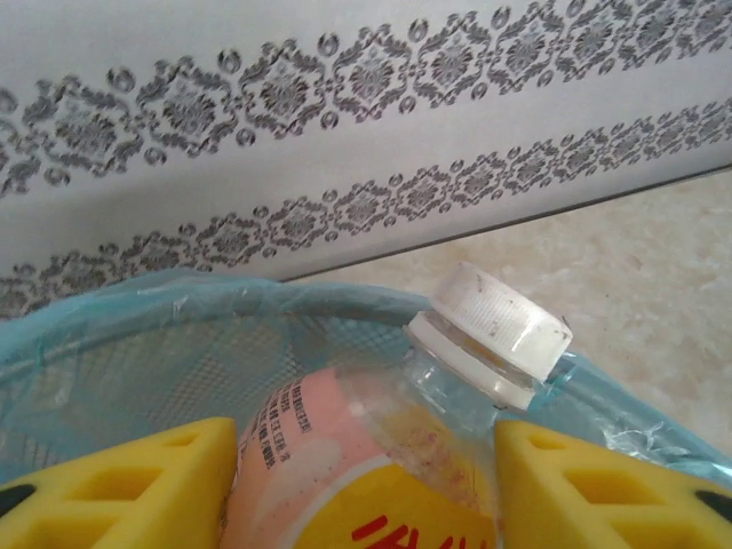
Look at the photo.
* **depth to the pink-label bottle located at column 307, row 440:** 9 cm
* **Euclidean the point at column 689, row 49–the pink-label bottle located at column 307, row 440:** 48 cm
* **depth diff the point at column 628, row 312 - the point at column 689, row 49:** 6 cm
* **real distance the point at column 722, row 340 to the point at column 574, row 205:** 20 cm
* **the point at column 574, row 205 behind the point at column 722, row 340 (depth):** 10 cm
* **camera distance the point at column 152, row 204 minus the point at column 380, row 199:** -9 cm
